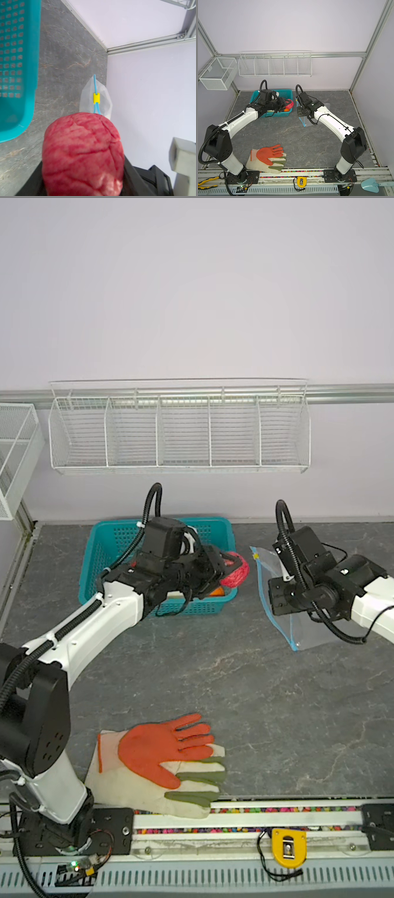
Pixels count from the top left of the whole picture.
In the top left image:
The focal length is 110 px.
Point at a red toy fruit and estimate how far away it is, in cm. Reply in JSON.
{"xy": [82, 152], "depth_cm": 6.5}
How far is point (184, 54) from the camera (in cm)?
54.6
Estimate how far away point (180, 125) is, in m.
0.547
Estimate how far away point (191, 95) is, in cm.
53.0
